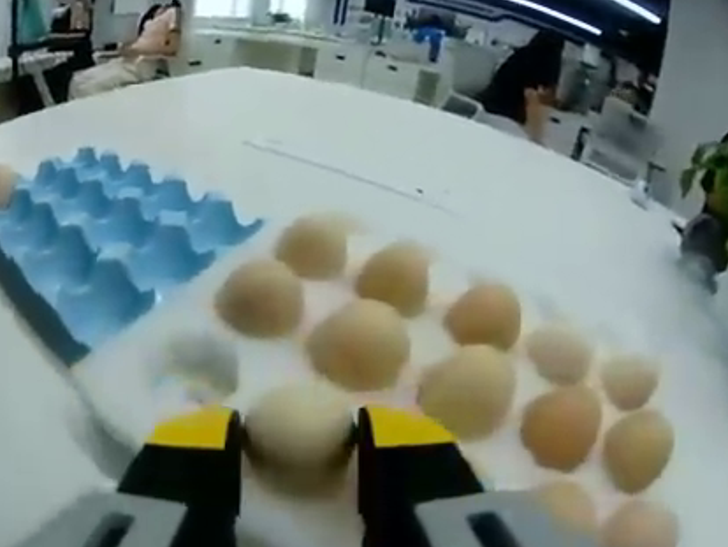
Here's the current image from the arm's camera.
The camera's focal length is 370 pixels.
> Estimate the real-world distance between pixel (354, 505) and pixel (6, 345). In centimeters, please. No need to be exact.
20 centimetres
> Please report the distance between the lens and pixel (6, 345). In centimeters, please. No need to be exact.
13 centimetres
> what is distance of pixel (334, 2) to the camera
In centimeters, please. No need to be exact.
529 centimetres
